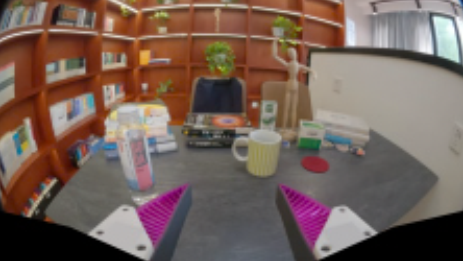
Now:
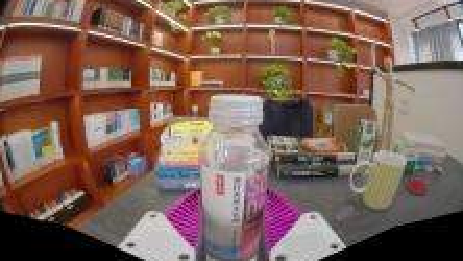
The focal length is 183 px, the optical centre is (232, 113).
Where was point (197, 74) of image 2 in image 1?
[145, 53]
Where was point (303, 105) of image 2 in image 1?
[232, 83]
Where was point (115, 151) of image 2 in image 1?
[77, 135]
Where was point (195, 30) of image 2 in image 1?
[144, 11]
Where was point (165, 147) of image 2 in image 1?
[108, 128]
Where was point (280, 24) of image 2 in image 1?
[226, 3]
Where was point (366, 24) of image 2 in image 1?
[316, 3]
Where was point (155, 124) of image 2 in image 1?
[108, 105]
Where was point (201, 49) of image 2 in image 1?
[149, 28]
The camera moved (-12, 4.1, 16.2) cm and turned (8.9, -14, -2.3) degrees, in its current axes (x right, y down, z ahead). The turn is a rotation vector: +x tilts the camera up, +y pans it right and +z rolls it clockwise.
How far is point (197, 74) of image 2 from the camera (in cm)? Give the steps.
Same point in image 1: (145, 53)
Lens distortion: too large to triangulate
Estimated depth: about 261.0 cm
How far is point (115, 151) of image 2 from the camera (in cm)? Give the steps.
Same point in image 1: (77, 135)
Lens distortion: too large to triangulate
Estimated depth: about 156.2 cm
